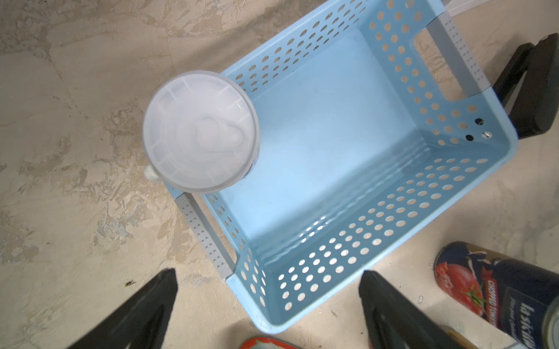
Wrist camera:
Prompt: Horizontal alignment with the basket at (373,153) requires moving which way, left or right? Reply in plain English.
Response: The basket at (373,153) is positioned to the gripper's right.

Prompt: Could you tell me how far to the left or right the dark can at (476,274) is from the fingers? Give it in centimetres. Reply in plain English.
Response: I need to move sideways to line up with the dark can at (476,274), and the move is 24.5 centimetres right.

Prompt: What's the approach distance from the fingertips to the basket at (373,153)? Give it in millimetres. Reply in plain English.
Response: Moving straight along its axis, the tool tip reaches the level of the basket at (373,153) after 181 millimetres.

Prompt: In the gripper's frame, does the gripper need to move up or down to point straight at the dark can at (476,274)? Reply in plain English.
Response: In the tool frame, the vertical direction toward the dark can at (476,274) is down.

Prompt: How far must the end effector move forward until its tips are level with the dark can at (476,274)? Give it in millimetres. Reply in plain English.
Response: To be level with the dark can at (476,274), the gripper must still advance 92 millimetres.

